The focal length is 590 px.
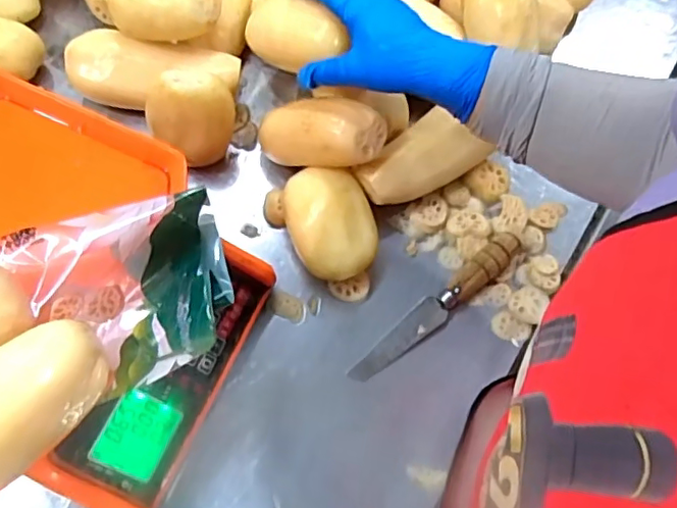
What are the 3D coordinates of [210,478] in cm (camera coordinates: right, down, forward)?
(-10.8, 18.9, 49.1)

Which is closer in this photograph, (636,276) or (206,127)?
(636,276)

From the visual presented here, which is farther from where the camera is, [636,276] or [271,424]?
[271,424]

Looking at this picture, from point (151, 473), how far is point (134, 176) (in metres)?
0.232

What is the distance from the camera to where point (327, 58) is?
0.516 metres

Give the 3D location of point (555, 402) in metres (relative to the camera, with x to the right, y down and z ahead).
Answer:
(0.093, 0.064, 0.257)

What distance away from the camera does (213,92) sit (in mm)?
518

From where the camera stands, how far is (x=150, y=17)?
1.752ft

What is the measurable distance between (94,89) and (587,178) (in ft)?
1.500

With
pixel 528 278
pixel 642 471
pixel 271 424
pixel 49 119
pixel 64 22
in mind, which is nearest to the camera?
pixel 642 471

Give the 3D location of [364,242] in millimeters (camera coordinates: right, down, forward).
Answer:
(23, -10, 528)

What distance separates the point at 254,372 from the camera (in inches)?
20.69

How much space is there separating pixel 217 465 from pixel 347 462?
110 mm

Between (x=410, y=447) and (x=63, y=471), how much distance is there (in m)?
0.275

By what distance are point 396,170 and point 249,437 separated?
10.64 inches

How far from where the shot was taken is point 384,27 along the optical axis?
475 mm

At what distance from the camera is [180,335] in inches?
15.04

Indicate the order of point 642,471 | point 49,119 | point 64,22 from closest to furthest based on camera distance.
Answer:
point 642,471, point 49,119, point 64,22

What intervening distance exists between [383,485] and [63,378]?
0.284 metres

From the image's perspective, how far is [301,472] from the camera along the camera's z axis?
0.501 m

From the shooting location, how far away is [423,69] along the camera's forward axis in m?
0.459

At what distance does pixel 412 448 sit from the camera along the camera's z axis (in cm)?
51.0

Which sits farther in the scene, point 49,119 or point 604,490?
point 49,119
